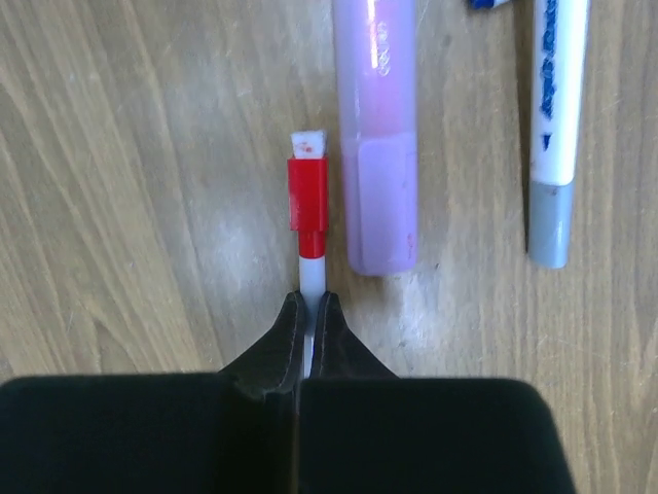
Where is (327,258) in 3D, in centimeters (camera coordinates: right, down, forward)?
(-0.2, 0.4, 14.8)

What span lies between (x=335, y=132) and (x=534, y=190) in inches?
2.65

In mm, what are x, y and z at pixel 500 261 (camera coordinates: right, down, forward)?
(61, 5, 146)

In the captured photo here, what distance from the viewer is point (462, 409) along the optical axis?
0.106 ft

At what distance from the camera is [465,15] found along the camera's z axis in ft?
0.398

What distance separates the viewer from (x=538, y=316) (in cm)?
15.3

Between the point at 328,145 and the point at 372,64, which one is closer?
the point at 372,64

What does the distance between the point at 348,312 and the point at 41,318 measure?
12.2 centimetres

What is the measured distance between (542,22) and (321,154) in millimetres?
71

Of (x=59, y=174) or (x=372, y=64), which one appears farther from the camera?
(x=59, y=174)

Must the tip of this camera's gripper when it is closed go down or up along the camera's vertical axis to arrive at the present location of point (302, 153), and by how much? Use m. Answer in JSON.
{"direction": "up", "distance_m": 0.048}

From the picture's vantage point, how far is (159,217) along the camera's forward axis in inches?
5.68

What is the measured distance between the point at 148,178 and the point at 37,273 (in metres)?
0.061

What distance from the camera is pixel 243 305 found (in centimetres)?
15.4

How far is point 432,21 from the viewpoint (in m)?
0.122

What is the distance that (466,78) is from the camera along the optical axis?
5.00 inches

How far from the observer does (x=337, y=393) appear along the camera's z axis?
0.033 meters

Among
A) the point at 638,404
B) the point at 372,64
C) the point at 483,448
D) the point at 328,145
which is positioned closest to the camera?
the point at 483,448

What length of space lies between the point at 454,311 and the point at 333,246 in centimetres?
5.3

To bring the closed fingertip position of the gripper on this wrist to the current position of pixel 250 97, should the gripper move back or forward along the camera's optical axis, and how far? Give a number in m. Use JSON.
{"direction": "back", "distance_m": 0.019}

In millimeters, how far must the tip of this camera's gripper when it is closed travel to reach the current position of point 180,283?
52

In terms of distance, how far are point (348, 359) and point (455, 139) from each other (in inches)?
3.35

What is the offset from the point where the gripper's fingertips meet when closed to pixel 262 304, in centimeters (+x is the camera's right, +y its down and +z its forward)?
(-2.0, 0.1, 0.5)

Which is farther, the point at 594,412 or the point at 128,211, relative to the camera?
the point at 594,412

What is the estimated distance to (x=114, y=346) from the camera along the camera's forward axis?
0.162 metres

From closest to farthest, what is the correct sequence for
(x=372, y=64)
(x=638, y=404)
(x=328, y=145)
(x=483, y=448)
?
1. (x=483, y=448)
2. (x=372, y=64)
3. (x=328, y=145)
4. (x=638, y=404)

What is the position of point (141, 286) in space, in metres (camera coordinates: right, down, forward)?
(-0.073, 0.014, 0.153)
